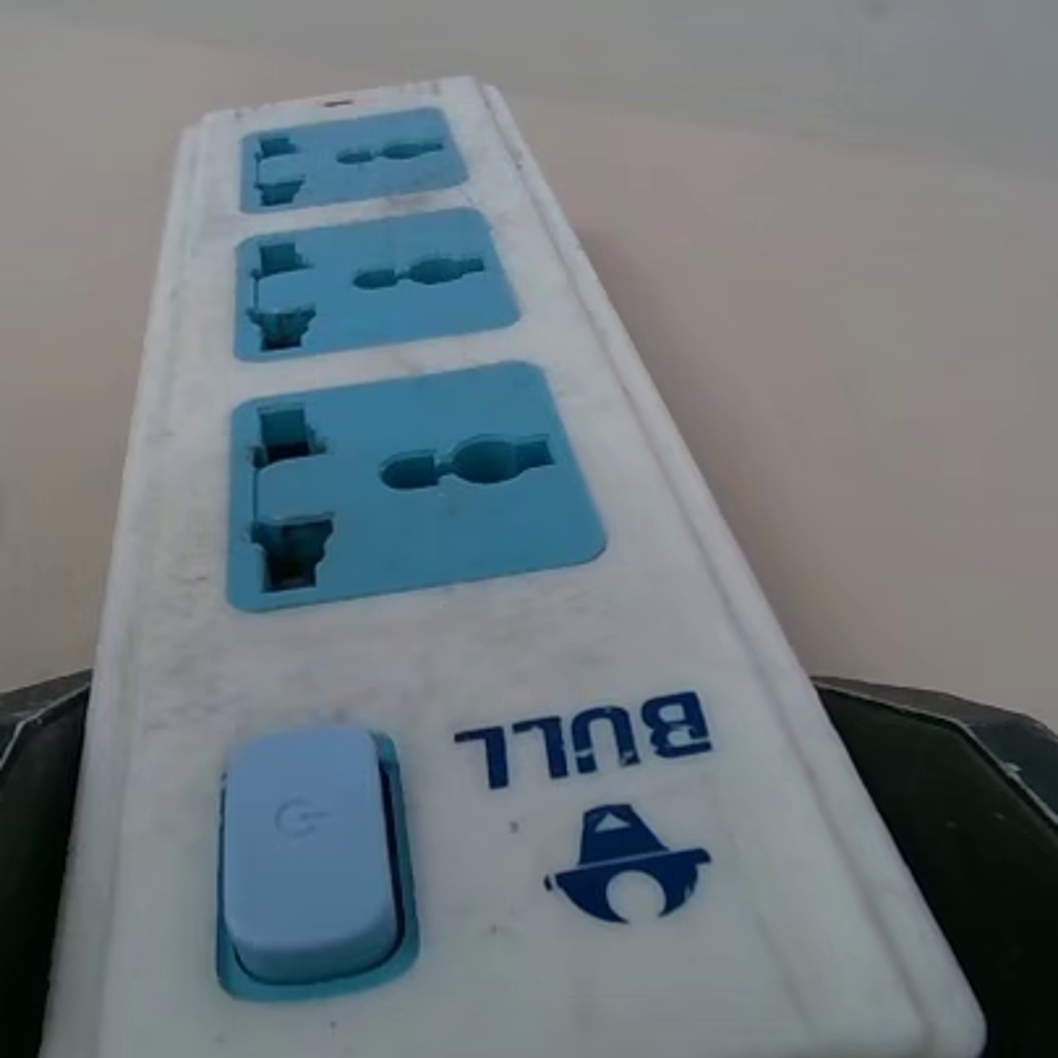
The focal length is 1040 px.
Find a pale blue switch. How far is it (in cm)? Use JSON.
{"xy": [309, 897], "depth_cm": 6.4}
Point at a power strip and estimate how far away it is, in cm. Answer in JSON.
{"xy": [484, 839], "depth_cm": 6.9}
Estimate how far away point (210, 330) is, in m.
0.12
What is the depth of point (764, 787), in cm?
6.9
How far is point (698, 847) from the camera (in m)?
0.07
